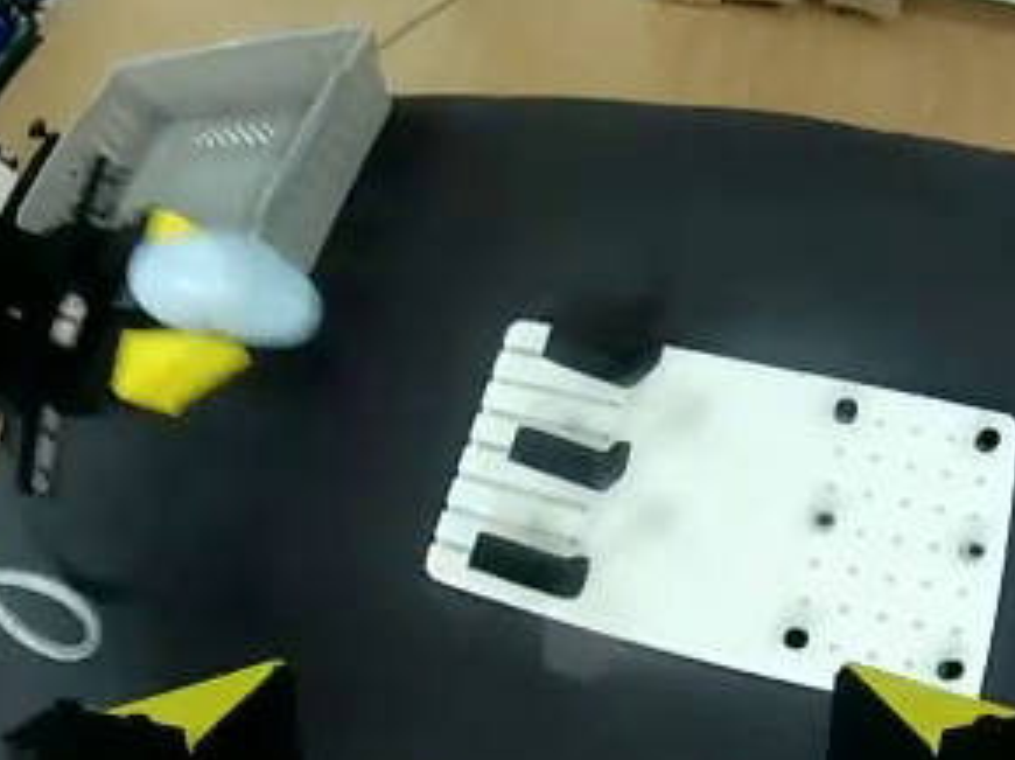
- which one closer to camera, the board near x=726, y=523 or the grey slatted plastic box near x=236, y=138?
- The board sits closer.
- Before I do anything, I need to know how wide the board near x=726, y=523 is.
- Probably around 159 mm.
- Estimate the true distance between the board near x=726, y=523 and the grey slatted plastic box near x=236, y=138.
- It comes to 545 mm.
